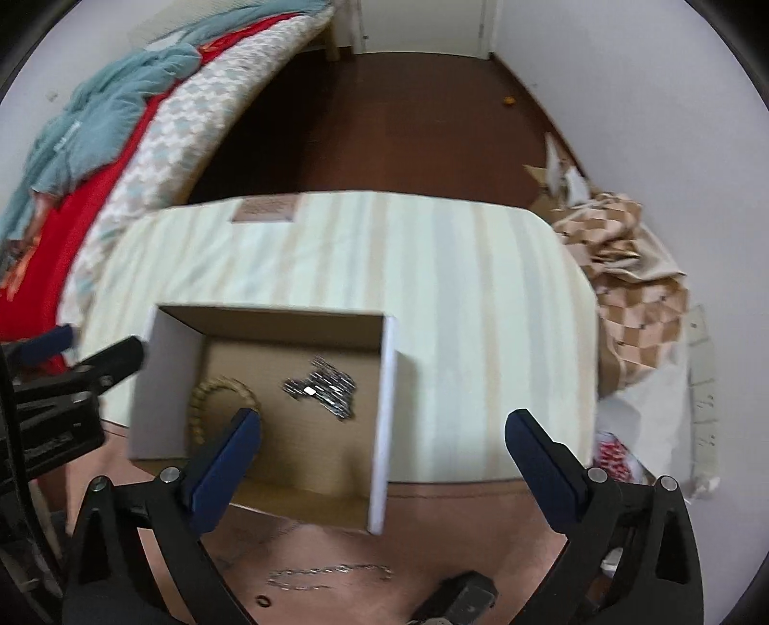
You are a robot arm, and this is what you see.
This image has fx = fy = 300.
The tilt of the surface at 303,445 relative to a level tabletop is 0°.
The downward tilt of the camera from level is 68°.
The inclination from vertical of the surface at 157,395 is 1°.
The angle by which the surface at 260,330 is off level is 87°.
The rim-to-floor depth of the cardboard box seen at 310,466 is 70 mm.
